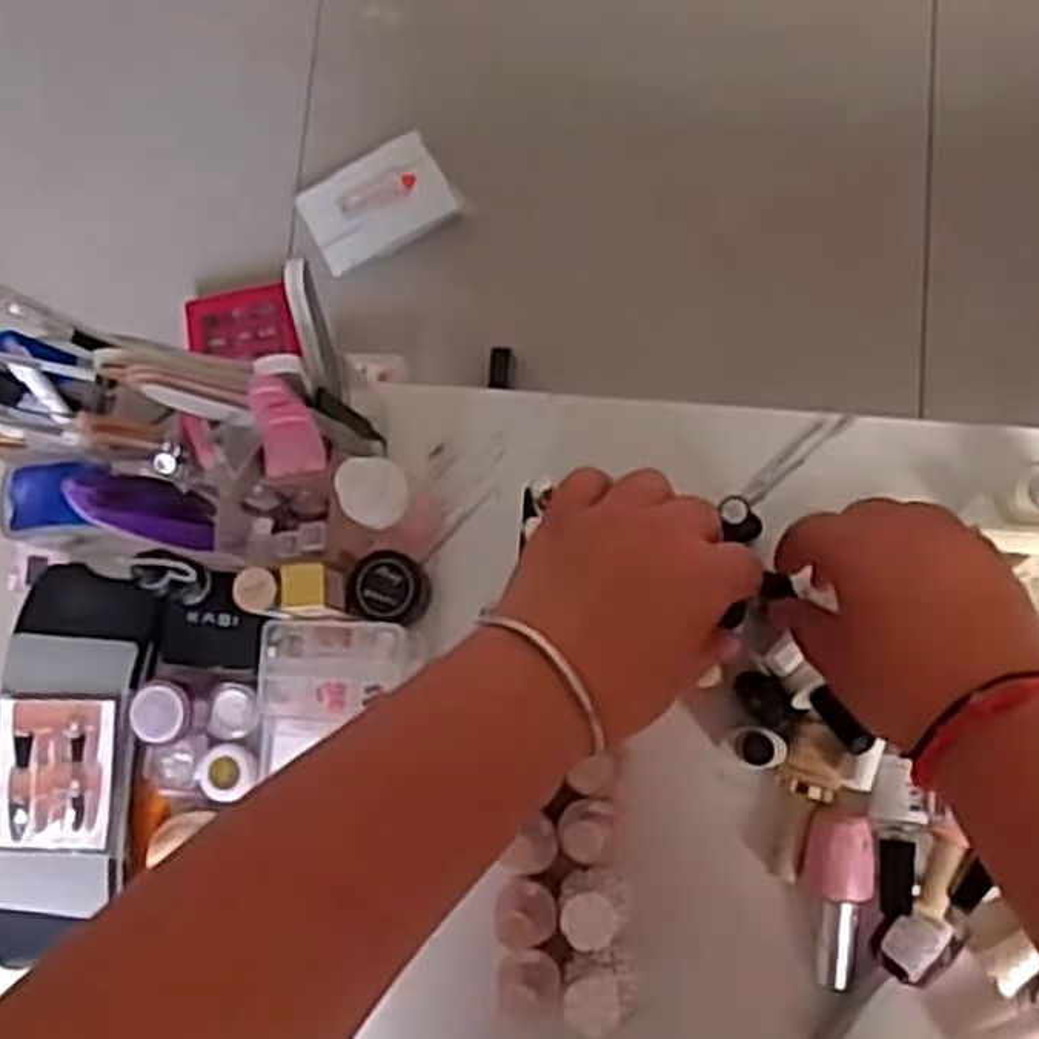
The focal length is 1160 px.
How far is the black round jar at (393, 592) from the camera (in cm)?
61.7
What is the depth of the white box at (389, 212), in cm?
147.6
